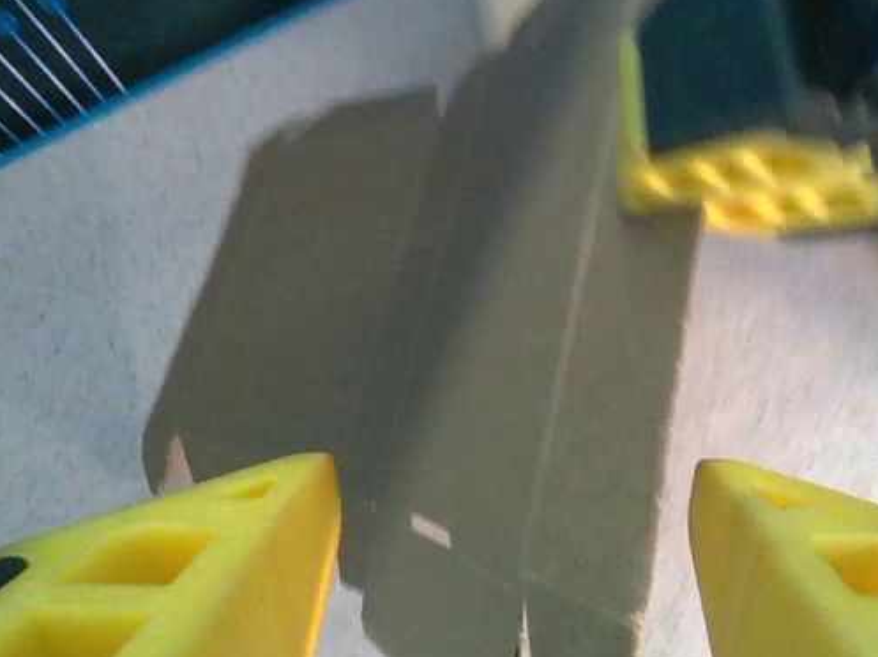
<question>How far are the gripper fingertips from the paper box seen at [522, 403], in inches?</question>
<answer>2.9 inches.</answer>
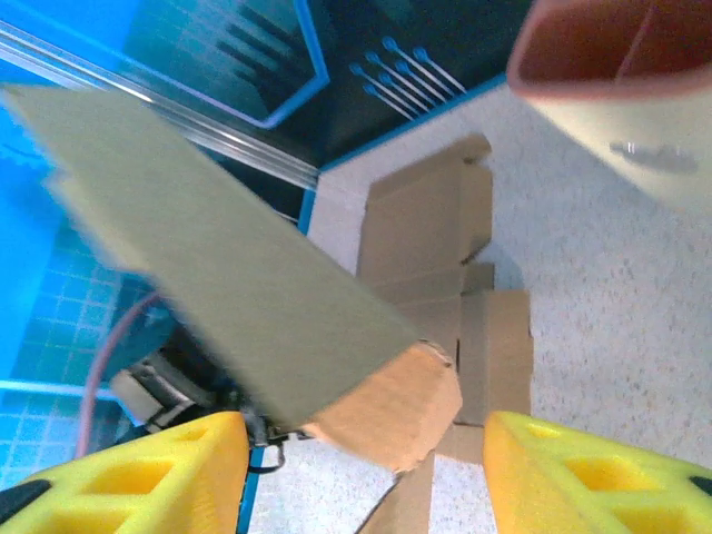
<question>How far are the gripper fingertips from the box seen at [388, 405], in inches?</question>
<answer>1.0 inches.</answer>
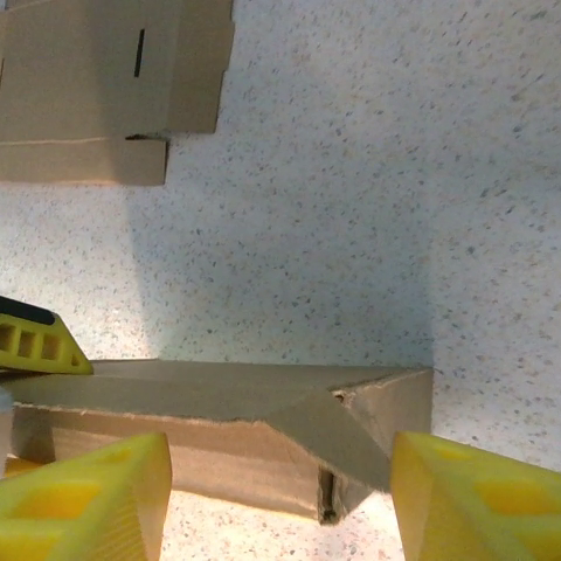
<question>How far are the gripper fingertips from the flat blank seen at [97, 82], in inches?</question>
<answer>15.6 inches.</answer>
